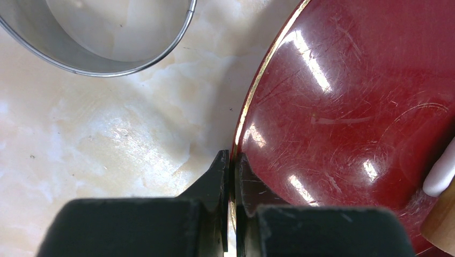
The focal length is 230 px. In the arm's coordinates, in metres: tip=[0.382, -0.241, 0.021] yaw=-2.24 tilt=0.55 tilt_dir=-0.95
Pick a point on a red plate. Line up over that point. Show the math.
Red plate: pixel (345, 135)
Spot straight below the gripper: (230, 154)
Error right in the picture: about 0.077 m
Error up in the picture: about 0.012 m
Picture right, in the arm's axes = (cos(yaw), sin(yaw)) = (cos(-2.24), sin(-2.24)) = (-0.620, -0.784)
Picture up, in the arm's axes = (-sin(yaw), cos(yaw)) = (0.784, -0.620)
Move = error right * picture right + error up * picture up = 0.077 * (-0.620, -0.784) + 0.012 * (0.784, -0.620) = (-0.038, -0.068) m
New position = tip + move = (0.382, -0.241) + (-0.038, -0.068) = (0.344, -0.309) m
Length of the move = sqrt((-0.038)^2 + (-0.068)^2) = 0.078 m
Lined up to begin with (within 0.02 m)? 0.078 >= 0.02, so no
